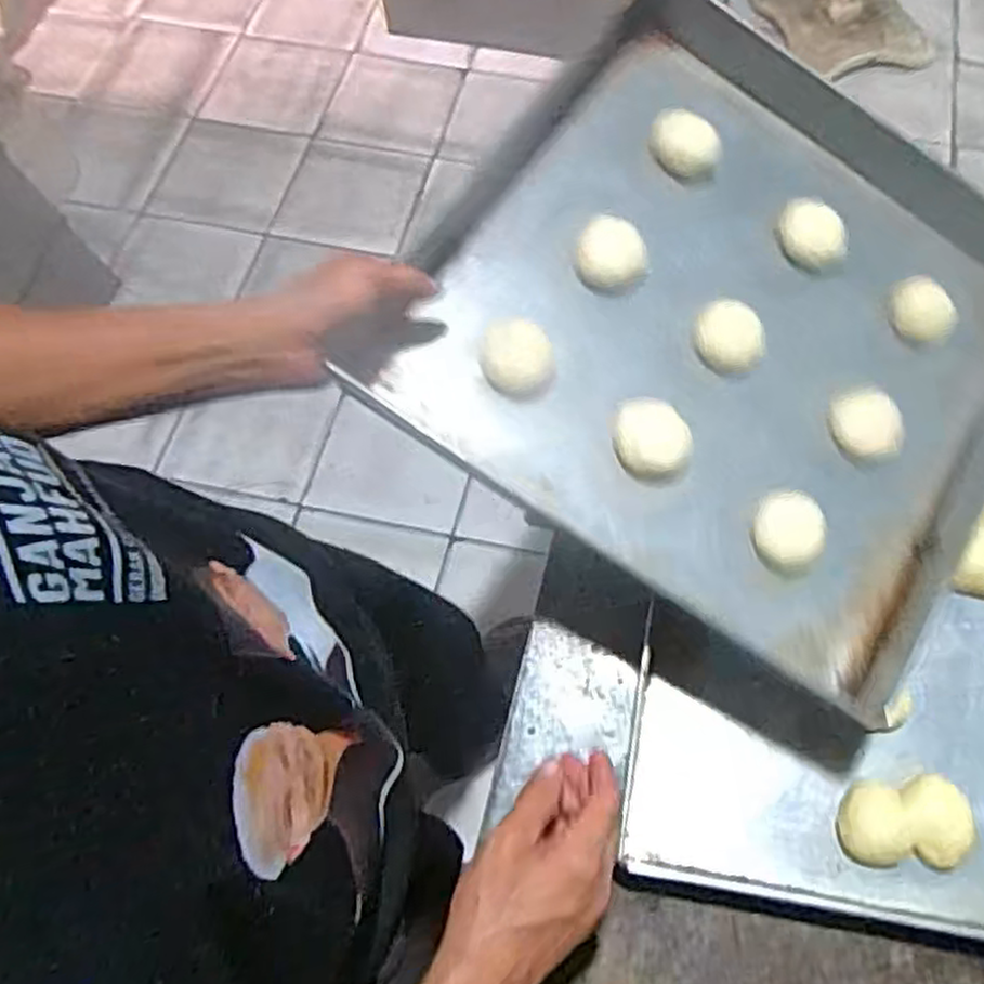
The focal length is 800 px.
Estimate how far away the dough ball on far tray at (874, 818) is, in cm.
62.3
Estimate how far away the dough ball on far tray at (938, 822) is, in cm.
62.1
